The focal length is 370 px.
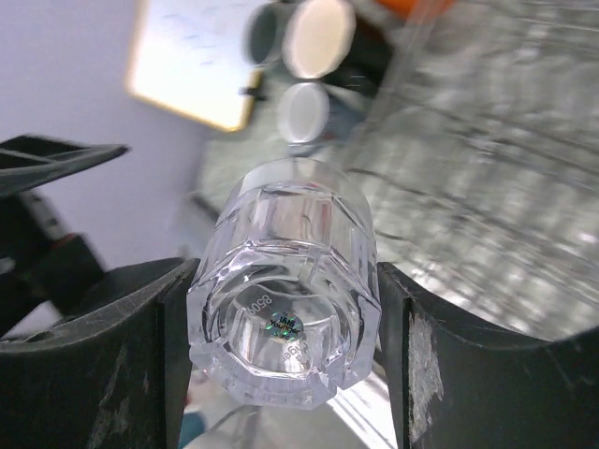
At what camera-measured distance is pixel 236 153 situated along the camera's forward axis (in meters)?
0.666

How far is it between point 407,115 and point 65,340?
424 mm

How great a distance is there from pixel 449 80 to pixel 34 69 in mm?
581

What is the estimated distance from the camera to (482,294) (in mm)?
374

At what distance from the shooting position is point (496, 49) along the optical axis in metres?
0.361

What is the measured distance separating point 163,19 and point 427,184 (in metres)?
0.492

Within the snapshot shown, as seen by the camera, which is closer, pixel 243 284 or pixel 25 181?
pixel 243 284

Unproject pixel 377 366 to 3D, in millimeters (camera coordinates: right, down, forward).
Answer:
(90, 183, 463)

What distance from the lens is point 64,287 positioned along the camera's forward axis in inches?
10.17

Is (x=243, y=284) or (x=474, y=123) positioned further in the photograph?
(x=474, y=123)

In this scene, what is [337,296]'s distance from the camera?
115 millimetres

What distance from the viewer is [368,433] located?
0.470 metres

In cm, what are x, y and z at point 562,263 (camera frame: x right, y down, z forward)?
(22.9, 3.7, 32.5)

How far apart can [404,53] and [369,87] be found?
111 millimetres

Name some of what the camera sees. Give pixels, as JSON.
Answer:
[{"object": "glass", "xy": [284, 318]}]

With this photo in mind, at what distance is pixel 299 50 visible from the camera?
395mm

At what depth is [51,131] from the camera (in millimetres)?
588

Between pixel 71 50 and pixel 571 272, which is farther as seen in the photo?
pixel 71 50
